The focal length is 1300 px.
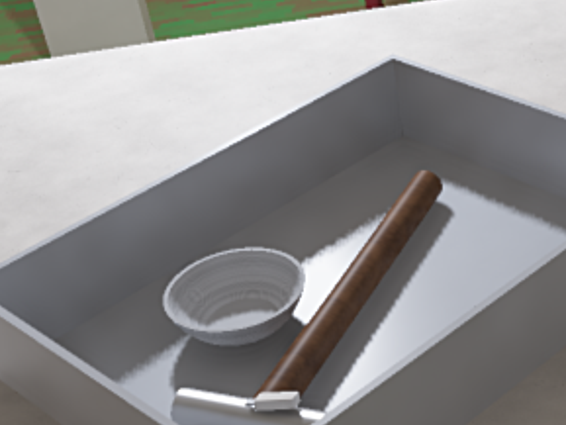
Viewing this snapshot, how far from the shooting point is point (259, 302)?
3.094 ft

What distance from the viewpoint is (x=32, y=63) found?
1376 millimetres

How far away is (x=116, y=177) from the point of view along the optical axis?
1149 millimetres

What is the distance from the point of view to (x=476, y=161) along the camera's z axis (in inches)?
41.75

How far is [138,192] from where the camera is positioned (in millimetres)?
966

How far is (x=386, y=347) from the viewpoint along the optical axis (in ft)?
2.88

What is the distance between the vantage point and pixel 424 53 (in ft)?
4.12

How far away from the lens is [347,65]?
126.1 centimetres

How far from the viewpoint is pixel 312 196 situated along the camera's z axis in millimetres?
1062
